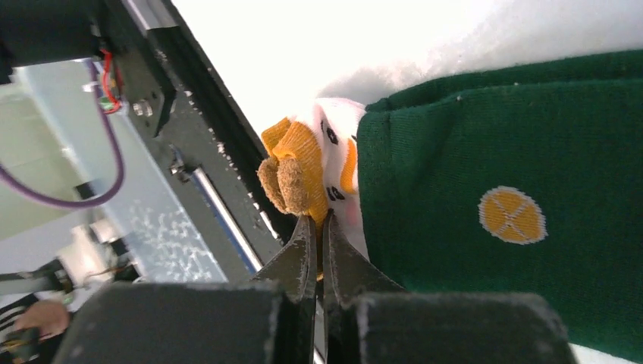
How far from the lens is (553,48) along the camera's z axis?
0.268ft

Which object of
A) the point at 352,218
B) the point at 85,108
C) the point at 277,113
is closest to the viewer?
the point at 352,218

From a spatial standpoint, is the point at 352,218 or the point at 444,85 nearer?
the point at 444,85

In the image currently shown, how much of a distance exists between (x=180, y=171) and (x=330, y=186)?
0.569 ft

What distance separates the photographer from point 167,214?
34.2cm

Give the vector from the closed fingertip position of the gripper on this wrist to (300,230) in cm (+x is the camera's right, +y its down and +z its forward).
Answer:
(-0.7, 0.1, -3.2)

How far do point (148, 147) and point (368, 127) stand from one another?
10.28 inches

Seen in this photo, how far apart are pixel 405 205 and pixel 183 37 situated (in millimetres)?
200

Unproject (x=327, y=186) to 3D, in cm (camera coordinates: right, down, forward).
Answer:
(0.1, 0.2, 13.1)

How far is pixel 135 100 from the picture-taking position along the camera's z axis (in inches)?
10.06

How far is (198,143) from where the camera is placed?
0.765 ft

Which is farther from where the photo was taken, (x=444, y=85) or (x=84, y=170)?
(x=84, y=170)

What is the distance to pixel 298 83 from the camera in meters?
0.147

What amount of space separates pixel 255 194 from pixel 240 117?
52 millimetres

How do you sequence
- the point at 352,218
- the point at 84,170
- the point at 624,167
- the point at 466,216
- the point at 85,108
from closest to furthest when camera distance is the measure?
1. the point at 624,167
2. the point at 466,216
3. the point at 352,218
4. the point at 85,108
5. the point at 84,170

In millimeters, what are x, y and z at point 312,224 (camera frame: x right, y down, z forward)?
(-4, 16, 126)

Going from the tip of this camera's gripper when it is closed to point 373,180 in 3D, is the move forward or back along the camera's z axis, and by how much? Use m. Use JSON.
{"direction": "back", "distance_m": 0.042}

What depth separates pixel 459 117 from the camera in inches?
3.47

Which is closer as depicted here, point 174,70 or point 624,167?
point 624,167

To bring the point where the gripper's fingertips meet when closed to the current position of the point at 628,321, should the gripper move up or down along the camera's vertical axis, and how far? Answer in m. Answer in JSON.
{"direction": "down", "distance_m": 0.019}

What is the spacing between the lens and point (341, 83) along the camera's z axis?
0.131m

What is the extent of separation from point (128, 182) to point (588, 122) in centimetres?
44.7

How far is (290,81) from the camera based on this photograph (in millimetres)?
149

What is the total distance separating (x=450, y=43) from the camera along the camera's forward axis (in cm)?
9.8

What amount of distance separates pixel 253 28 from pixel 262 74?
0.069 ft

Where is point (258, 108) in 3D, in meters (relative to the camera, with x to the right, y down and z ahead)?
(-0.035, -0.039, 0.173)

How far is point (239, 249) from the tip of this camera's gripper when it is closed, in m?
0.131
